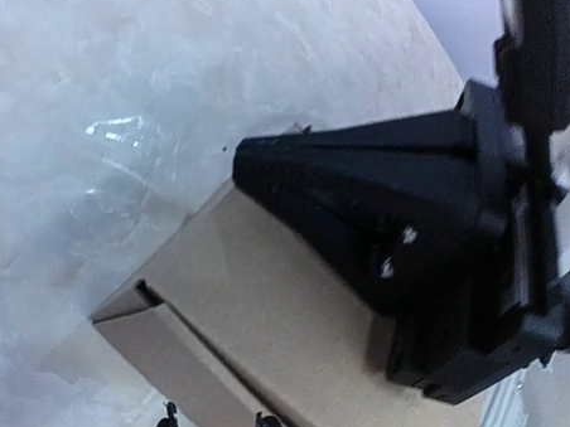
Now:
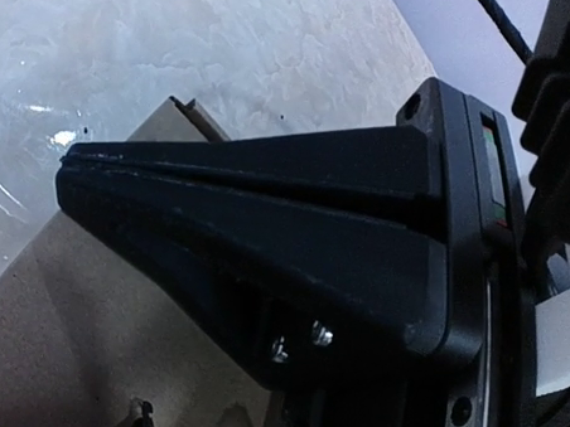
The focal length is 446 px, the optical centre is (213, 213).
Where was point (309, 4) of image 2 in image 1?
[384, 65]
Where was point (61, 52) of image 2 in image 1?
[205, 88]
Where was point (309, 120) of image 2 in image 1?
hidden
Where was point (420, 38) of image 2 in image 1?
hidden
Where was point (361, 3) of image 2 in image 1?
[426, 65]
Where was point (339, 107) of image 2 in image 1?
hidden
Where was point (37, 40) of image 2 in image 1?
[188, 77]
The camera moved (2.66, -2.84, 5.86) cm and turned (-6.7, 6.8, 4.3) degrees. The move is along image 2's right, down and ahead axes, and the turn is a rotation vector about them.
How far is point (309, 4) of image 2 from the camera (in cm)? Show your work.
In image 1: (384, 65)
Lens distortion: too large to triangulate
Depth by eye ≈ 32.1 cm
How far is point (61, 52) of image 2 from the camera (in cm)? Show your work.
In image 1: (205, 88)
Lens distortion: too large to triangulate
Depth by eye ≈ 17.8 cm
